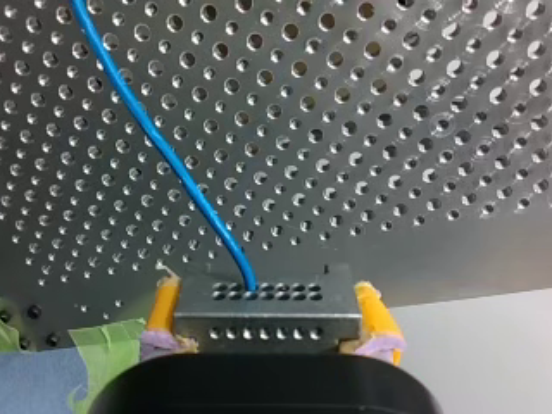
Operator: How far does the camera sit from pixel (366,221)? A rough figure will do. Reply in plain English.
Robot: The distance between the lens and pixel (366,221) is 34 cm.
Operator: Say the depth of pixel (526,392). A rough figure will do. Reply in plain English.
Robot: The distance from the camera to pixel (526,392) is 40 cm.
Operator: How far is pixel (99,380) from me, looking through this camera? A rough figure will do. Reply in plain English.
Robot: The camera is separated from pixel (99,380) by 43 cm.
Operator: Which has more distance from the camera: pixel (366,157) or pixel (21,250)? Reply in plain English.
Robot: Depth comparison of pixel (21,250) and pixel (366,157): the farther is pixel (21,250).
